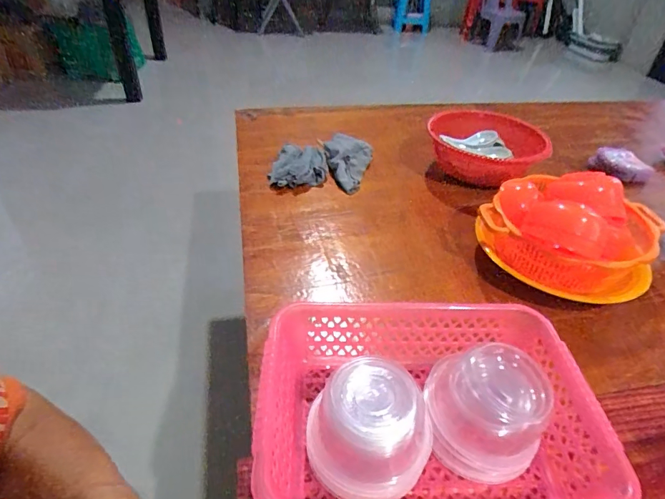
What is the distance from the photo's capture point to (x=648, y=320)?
22.08 inches

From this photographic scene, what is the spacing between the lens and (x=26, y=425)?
29.0 cm

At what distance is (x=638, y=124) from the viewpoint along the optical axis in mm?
1169

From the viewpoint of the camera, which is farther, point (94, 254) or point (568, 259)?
point (94, 254)

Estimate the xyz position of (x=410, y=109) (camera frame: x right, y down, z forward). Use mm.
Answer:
(210, -380, 1121)

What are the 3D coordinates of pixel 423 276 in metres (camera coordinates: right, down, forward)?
(0.134, 0.039, 0.608)

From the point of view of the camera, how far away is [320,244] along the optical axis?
0.662 metres

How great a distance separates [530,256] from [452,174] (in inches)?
11.59

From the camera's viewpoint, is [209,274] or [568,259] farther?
[209,274]

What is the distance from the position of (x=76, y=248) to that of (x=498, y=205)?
1.968 metres

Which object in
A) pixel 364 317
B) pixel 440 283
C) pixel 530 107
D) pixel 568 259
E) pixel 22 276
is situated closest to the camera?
pixel 364 317

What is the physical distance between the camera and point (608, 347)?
52.6 cm

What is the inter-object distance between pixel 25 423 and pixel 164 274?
1.858 metres

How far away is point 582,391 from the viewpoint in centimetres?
40.2

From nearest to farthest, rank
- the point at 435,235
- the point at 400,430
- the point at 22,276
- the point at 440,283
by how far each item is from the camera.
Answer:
1. the point at 400,430
2. the point at 440,283
3. the point at 435,235
4. the point at 22,276

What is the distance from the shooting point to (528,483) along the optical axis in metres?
0.395

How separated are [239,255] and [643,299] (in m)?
1.725

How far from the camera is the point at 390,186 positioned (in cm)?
82.9

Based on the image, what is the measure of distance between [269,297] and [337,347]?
0.140 meters

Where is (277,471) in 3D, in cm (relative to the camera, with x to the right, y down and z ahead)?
(-4.6, 18.5, 34.5)

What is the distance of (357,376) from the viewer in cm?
36.3

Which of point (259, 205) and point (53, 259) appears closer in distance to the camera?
point (259, 205)

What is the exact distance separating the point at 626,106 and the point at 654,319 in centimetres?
98.4
